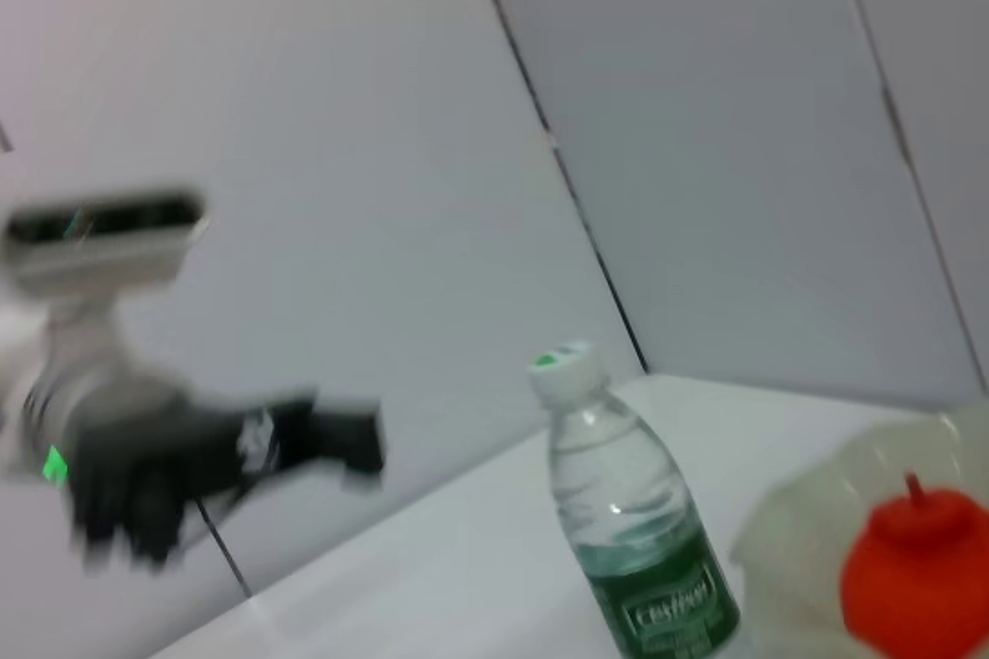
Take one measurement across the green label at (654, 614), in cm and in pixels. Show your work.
Physical size ≈ 5.7 cm
Opposite edges: (611, 634), (724, 583)
Size in the image = √((724 - 611)² + (634 - 583)²) = 124 px
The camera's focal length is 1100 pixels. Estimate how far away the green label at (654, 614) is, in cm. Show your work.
Depth = focal length · physical size / size in the image = 1100 · 5.7 / 124 = 50.6 cm
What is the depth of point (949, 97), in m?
0.575
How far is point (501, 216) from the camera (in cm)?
95.2
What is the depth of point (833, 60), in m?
0.634
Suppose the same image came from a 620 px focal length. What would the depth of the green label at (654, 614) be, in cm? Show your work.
Depth = focal length · physical size / size in the image = 620 · 5.7 / 124 = 28.5 cm
